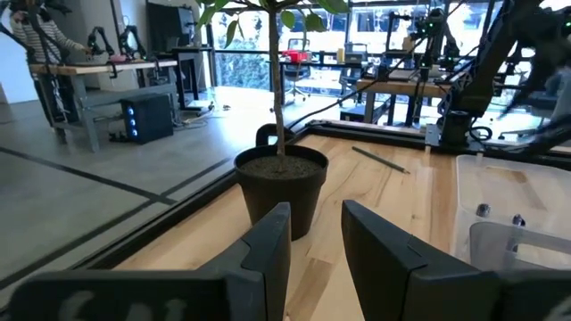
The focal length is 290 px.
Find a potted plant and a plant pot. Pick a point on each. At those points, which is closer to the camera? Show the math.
Potted plant: pixel (280, 169), depth ≈ 37.8 cm
Plant pot: pixel (266, 191), depth ≈ 33.1 cm
Depths: 33.1 < 37.8
Closer to the camera: plant pot
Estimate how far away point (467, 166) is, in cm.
60.9
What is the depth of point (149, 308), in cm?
3.7
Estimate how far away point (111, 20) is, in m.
3.831
